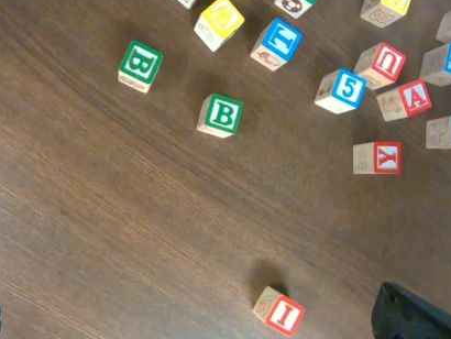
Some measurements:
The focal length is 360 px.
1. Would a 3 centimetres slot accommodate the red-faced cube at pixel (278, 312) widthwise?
No.
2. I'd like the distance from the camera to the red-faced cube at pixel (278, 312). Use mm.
328
